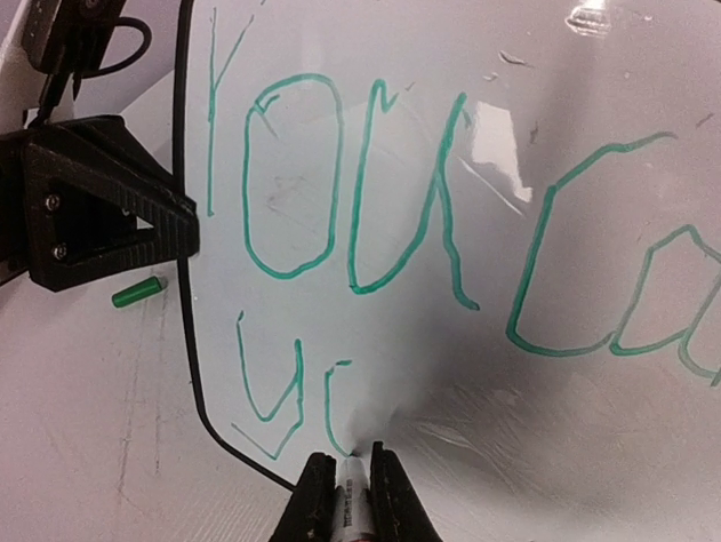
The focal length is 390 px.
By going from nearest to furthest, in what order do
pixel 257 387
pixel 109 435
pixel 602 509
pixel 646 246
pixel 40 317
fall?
pixel 646 246, pixel 602 509, pixel 257 387, pixel 109 435, pixel 40 317

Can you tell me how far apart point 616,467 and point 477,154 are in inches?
3.69

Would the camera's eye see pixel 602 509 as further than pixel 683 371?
Yes

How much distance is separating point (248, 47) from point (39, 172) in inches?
3.61

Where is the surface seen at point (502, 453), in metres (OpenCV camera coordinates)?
(0.042, 0.054, 0.103)

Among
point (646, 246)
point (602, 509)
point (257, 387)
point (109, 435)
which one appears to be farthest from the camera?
point (109, 435)

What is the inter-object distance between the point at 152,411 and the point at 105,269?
12.4cm

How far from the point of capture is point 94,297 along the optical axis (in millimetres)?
266

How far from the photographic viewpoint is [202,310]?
14.3cm

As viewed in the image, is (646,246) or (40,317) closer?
(646,246)

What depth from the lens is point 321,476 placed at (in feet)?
0.260

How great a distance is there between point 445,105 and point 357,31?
0.028 m

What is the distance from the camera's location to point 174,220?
0.122 metres

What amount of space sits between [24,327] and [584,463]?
40.0 cm

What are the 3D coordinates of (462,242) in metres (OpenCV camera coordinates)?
(0.023, -0.006, 0.088)

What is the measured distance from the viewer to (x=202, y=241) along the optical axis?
12.9 centimetres

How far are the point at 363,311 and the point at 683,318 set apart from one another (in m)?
0.082

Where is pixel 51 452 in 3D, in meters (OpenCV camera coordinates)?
(-0.217, 0.128, 0.198)

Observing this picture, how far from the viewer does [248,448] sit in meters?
0.165

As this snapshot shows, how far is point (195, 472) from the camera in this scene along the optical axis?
18.9 cm

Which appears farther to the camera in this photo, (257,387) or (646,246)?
(257,387)

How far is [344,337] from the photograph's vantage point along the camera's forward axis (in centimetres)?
11.4

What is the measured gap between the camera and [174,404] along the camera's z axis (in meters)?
0.213
